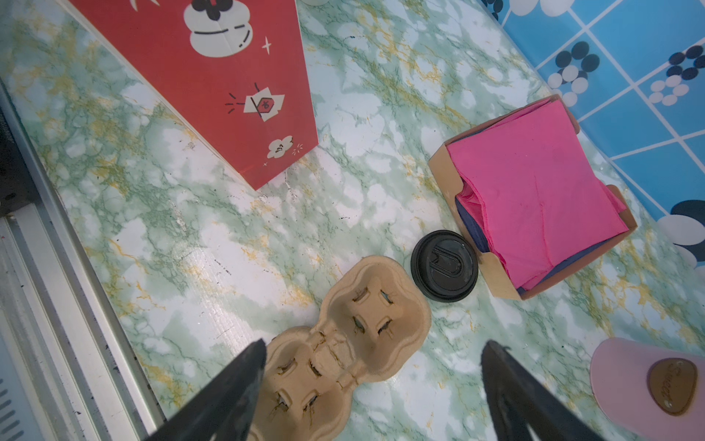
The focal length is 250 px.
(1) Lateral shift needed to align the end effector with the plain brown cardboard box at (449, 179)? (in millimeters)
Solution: 112 mm to the right
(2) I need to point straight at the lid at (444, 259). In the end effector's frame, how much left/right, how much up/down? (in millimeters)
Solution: 102 mm to the right / 108 mm down
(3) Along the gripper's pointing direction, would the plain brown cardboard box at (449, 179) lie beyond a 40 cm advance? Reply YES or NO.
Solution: NO
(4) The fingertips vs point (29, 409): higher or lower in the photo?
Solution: higher
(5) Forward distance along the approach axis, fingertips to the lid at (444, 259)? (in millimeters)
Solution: 209 mm
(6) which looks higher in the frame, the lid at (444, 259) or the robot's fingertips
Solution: the lid at (444, 259)
